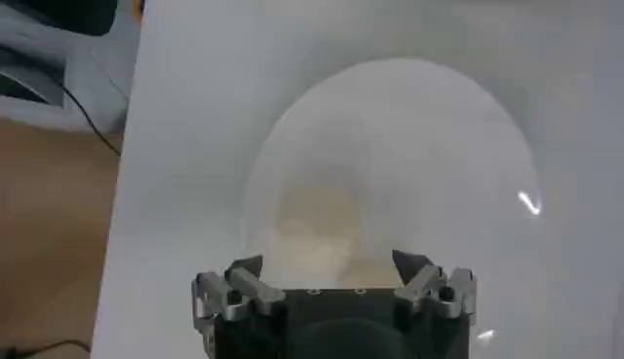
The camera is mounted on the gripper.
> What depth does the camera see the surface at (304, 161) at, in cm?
It's about 29.7cm away.
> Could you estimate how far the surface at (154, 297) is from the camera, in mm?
It's roughly 281mm from the lens.
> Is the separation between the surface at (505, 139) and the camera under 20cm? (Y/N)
N
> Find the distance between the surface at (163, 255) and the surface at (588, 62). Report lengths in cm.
~49.9cm
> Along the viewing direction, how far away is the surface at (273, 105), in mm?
The camera is 296mm from the surface at (273, 105).
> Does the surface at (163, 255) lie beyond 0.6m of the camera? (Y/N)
N
